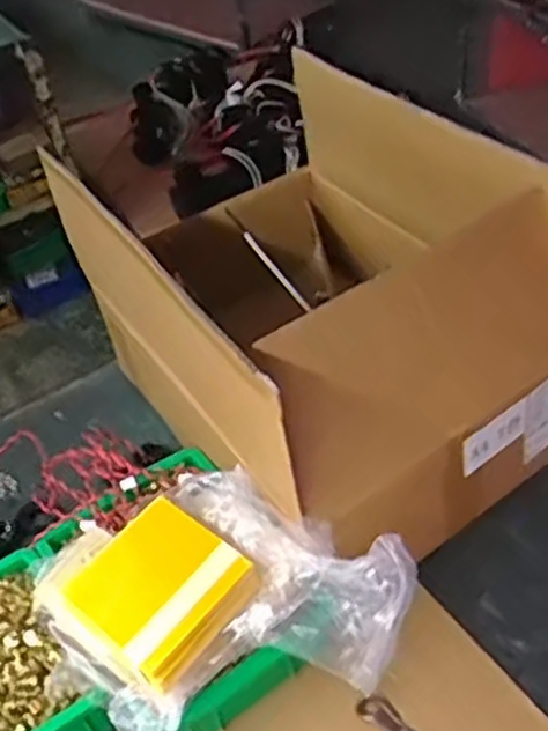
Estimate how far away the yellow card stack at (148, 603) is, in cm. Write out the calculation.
Opposite edges: (225, 540), (110, 655)
Actual size ≈ 12.8 cm
Apparent size = √((225 − 110)² + (655 − 540)²) = 163 px
Focal length ≈ 790 px
Distance from the camera = focal length × actual size / apparent size = 790 × 12.8 / 163 = 62.0 cm
